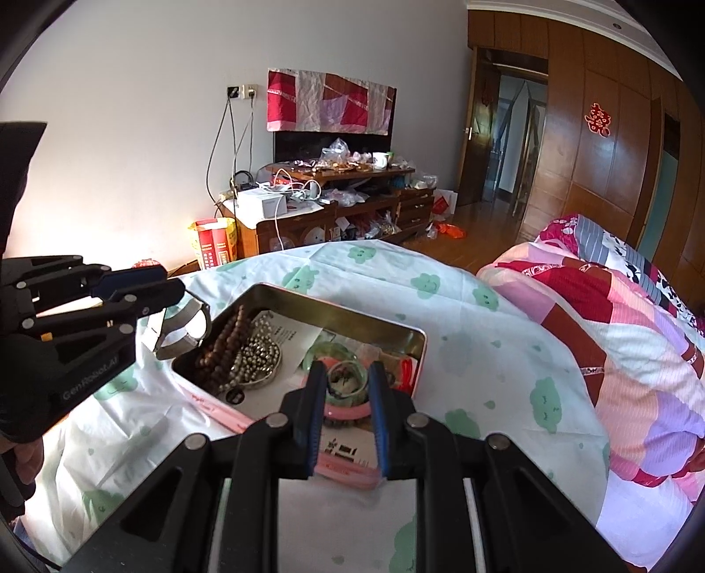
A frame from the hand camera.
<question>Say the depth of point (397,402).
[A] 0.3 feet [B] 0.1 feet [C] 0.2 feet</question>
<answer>[A]</answer>
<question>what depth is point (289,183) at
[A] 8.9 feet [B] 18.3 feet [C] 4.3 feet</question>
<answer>[C]</answer>
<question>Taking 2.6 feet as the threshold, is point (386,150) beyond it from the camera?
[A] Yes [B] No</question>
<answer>[A]</answer>
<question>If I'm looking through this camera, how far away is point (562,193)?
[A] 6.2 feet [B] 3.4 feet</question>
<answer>[A]</answer>
